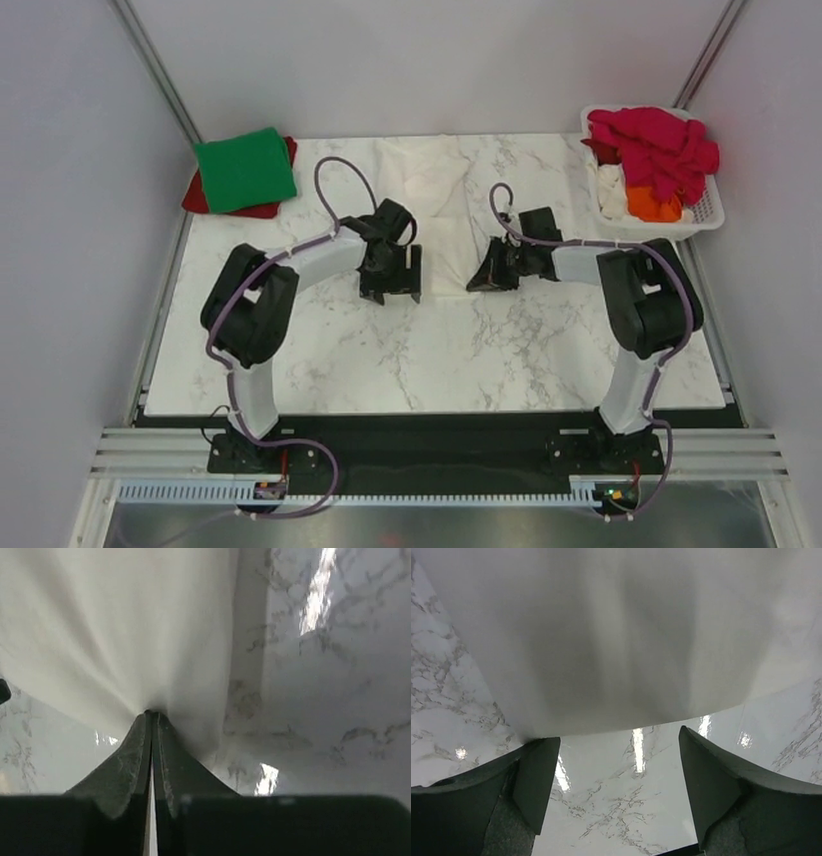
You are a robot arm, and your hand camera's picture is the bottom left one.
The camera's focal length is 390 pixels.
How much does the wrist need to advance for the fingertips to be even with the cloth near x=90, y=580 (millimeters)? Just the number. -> 43
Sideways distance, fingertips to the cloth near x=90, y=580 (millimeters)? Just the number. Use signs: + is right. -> -24
